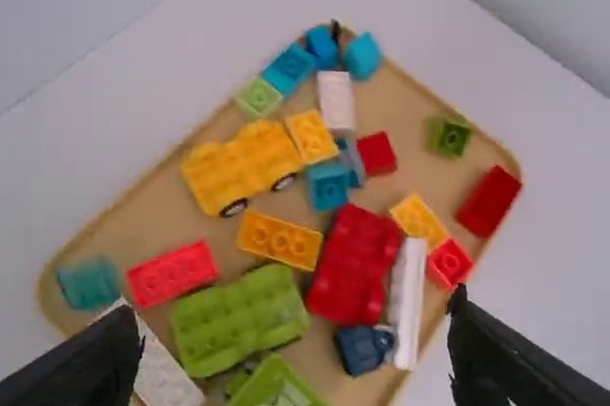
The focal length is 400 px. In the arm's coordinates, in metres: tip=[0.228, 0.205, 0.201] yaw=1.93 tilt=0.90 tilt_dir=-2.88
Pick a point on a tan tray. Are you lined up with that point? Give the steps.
Tan tray: pixel (156, 218)
Where the gripper would land if lowered vertically: (257, 351)
Error right in the image: about -0.088 m
Error up in the image: about 0.104 m
Image right, in the arm's axes = (cos(yaw), sin(yaw)) = (cos(1.93), sin(1.93)) = (-0.352, 0.936)
Image up, in the arm's axes = (-sin(yaw), cos(yaw)) = (-0.936, -0.352)
Move = error right * image right + error up * image up = -0.088 * (-0.352, 0.936) + 0.104 * (-0.936, -0.352) = (-0.066, -0.119) m
Target = tip + move = (0.228, 0.205) + (-0.066, -0.119) = (0.162, 0.086) m
Distance to move = sqrt((-0.066)^2 + (-0.119)^2) = 0.136 m
Lined up (within 0.02 m)? 0.136 >= 0.02, so no
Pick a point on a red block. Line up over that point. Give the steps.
Red block: pixel (187, 268)
Where the gripper would land if lowered vertically: (257, 351)
Error right in the image: about -0.056 m
Error up in the image: about 0.061 m
Image right, in the arm's axes = (cos(yaw), sin(yaw)) = (cos(1.93), sin(1.93)) = (-0.352, 0.936)
Image up, in the arm's axes = (-sin(yaw), cos(yaw)) = (-0.936, -0.352)
Move = error right * image right + error up * image up = -0.056 * (-0.352, 0.936) + 0.061 * (-0.936, -0.352) = (-0.037, -0.074) m
Target = tip + move = (0.228, 0.205) + (-0.037, -0.074) = (0.191, 0.131) m
Distance to move = sqrt((-0.037)^2 + (-0.074)^2) = 0.083 m
Already lined up (within 0.02 m)? 0.083 >= 0.02, so no
